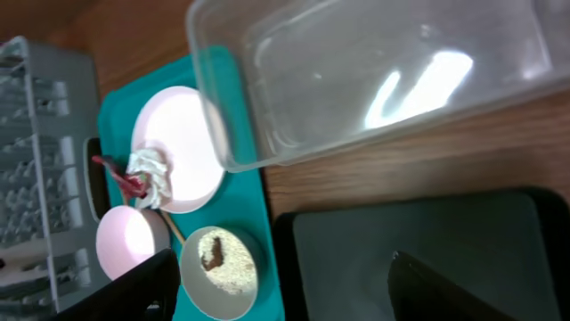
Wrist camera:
[request] How long would a straight line from the point at (x=362, y=231) to the tissue located at (x=149, y=169) be in mm?
[reply] 315 mm
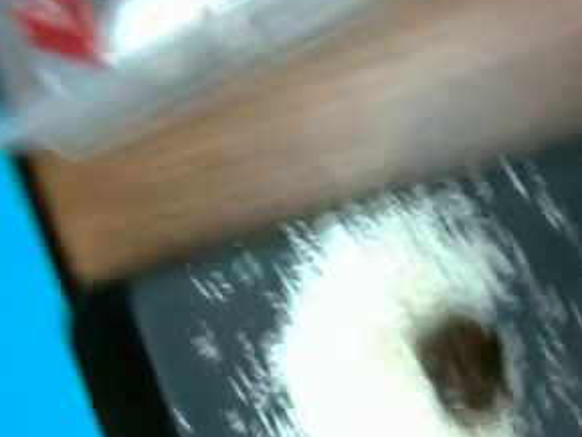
[request] How long would a straight line from the rice located at (x=417, y=367) to the tub located at (x=217, y=1) be in mm?
[reply] 163 mm
